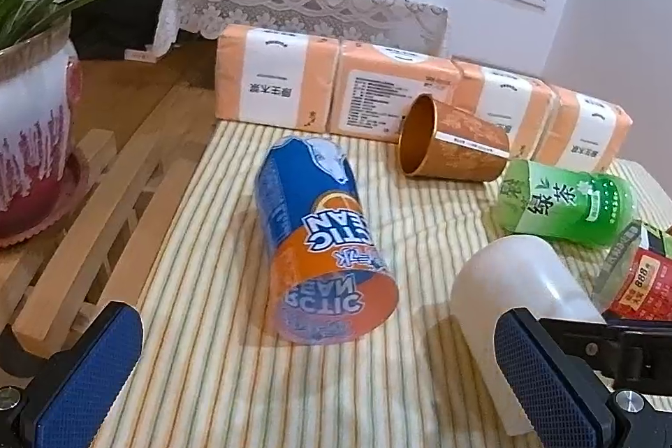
Input: How wide does the gold-brown cup seen at 443,142 measure?
Output: 6.2cm
Input: How far from the camera would you say the gold-brown cup seen at 443,142 is?
Output: 34.1cm
